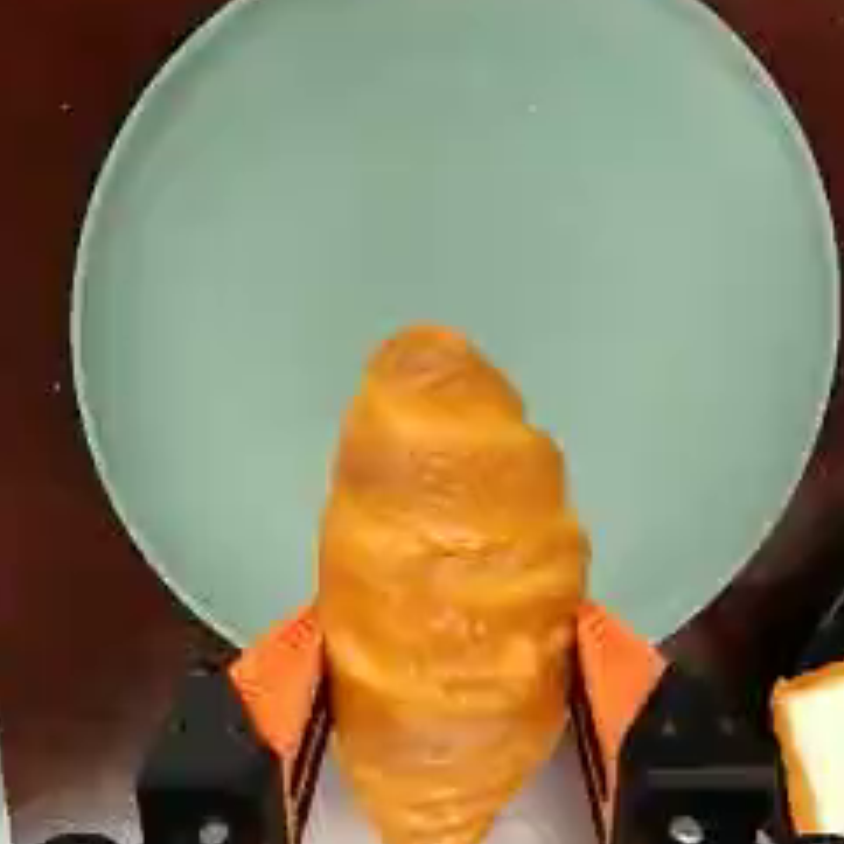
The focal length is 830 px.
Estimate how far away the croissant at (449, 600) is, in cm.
16.3
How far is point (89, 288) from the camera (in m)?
0.25
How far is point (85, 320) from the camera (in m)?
0.25
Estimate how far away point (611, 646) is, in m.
0.17
